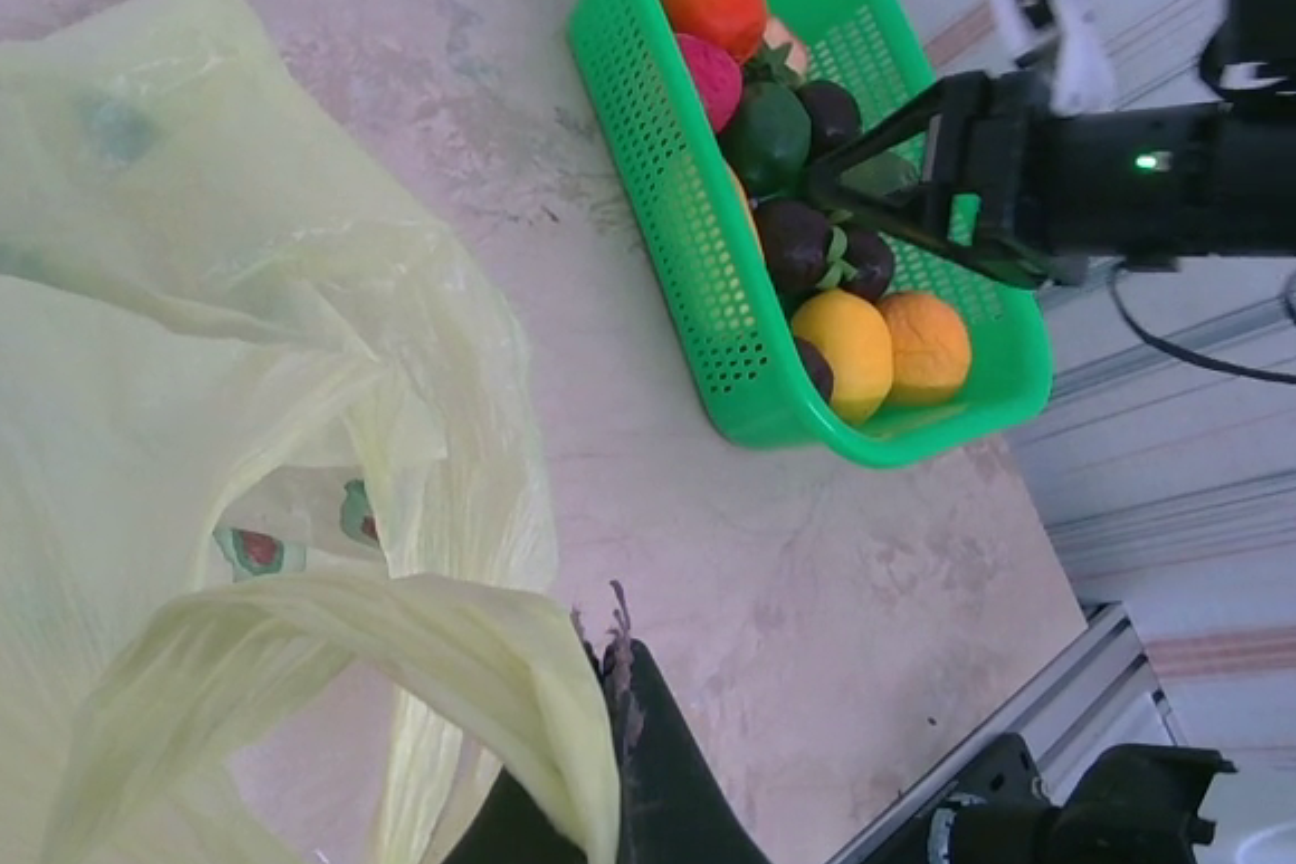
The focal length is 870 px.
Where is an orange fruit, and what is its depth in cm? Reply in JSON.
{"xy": [926, 327], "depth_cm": 54.0}
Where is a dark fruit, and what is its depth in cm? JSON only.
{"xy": [792, 231], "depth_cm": 52.0}
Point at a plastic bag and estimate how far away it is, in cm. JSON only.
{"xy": [177, 322], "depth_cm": 35.8}
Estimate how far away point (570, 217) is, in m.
0.499
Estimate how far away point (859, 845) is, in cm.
45.9
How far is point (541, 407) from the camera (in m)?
0.441
